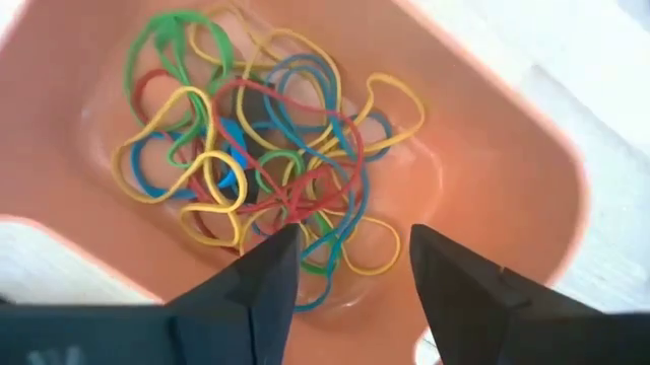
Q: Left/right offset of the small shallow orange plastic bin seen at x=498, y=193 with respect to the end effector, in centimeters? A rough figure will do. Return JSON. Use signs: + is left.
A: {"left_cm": -6}
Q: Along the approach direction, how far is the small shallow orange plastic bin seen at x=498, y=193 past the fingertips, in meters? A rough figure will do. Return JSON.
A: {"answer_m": 0.03}
